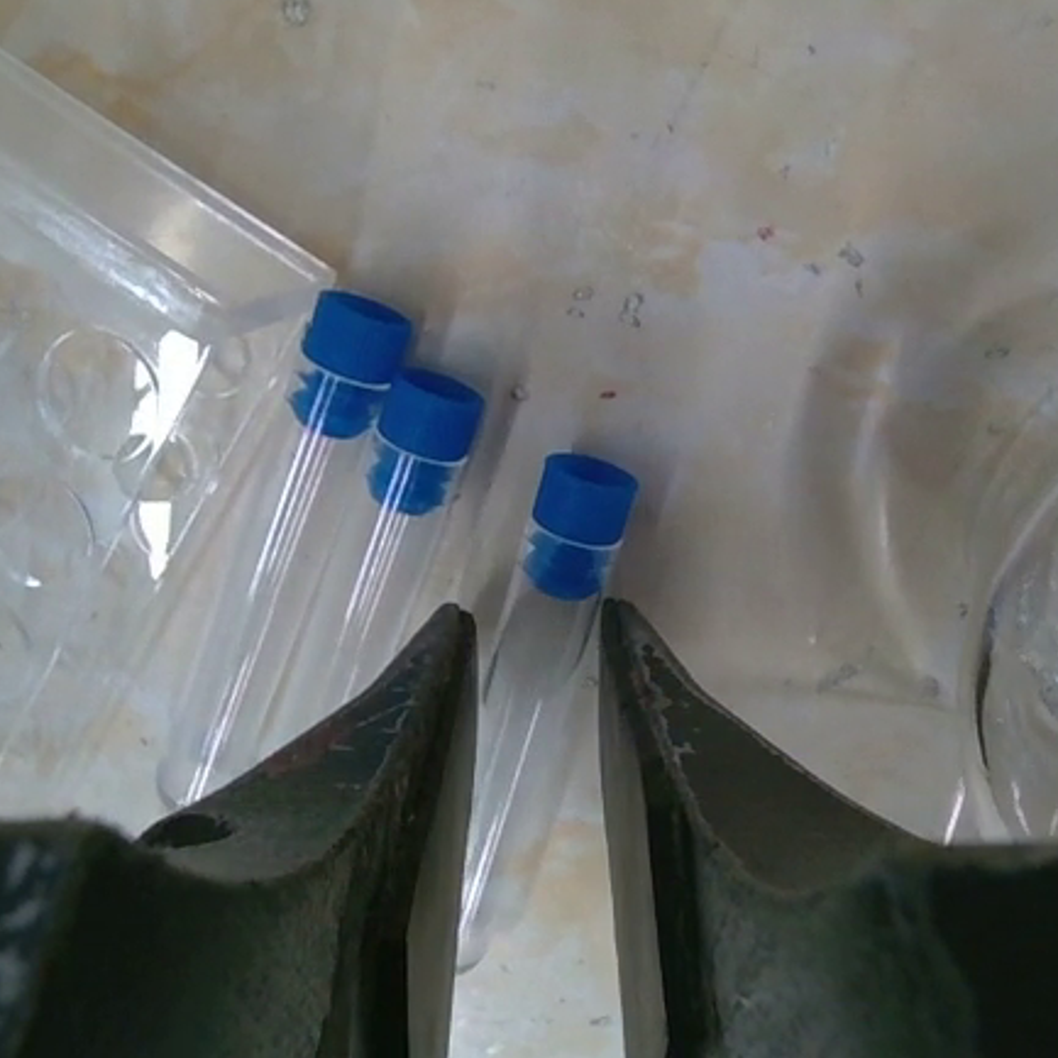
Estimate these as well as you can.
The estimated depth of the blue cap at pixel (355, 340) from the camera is 14 cm.
